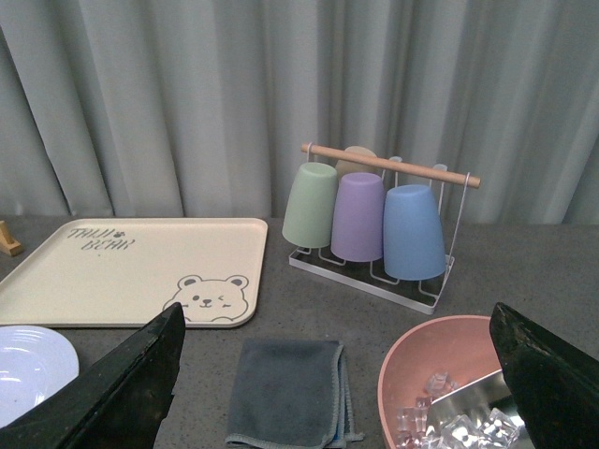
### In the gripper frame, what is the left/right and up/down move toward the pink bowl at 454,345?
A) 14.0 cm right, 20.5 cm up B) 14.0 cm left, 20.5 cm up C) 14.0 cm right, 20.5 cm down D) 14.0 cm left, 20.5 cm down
C) 14.0 cm right, 20.5 cm down

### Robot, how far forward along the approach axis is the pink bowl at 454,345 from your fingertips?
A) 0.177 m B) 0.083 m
A) 0.177 m

